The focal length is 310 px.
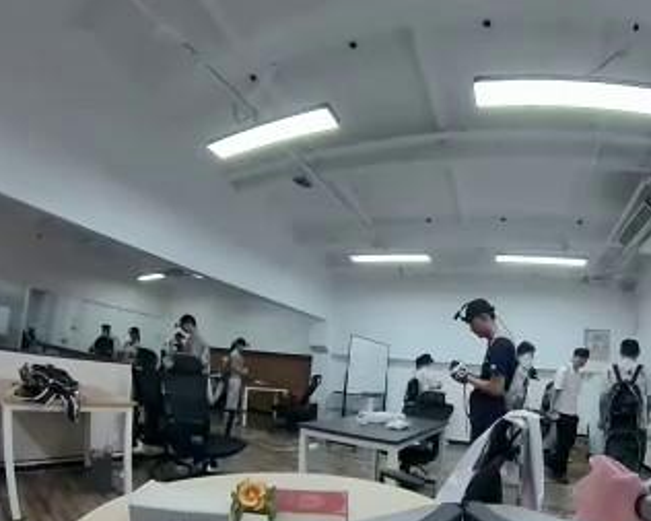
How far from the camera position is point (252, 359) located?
6.781 m

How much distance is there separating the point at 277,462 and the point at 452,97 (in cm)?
432.0

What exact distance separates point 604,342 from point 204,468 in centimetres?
562.5

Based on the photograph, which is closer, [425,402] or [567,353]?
[425,402]

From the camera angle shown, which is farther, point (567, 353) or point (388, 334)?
point (388, 334)

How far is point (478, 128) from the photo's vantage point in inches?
114.39

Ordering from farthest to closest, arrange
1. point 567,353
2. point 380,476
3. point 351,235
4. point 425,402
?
1. point 351,235
2. point 567,353
3. point 425,402
4. point 380,476

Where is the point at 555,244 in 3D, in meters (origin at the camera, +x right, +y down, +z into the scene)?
(3.243, -0.434, 3.821)

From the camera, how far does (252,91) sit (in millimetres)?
3201

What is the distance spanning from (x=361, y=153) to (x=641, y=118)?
2849 millimetres

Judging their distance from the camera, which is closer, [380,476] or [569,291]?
[380,476]

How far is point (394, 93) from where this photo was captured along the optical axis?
9.661 ft

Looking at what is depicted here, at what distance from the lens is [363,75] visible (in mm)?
2880

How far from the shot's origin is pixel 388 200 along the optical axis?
14.428 ft

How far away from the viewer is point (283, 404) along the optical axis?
5.569m

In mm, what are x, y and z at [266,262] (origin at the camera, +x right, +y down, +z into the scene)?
(-898, 21, 5176)

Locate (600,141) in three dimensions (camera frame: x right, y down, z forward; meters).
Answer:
(2.312, -1.307, 2.170)

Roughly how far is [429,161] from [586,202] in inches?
79.45

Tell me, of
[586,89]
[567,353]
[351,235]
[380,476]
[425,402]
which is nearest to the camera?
[586,89]

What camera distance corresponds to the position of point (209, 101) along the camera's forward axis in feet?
11.549

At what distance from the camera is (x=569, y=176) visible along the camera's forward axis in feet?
9.193

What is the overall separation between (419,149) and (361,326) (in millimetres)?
3556

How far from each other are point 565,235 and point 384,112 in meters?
2.993
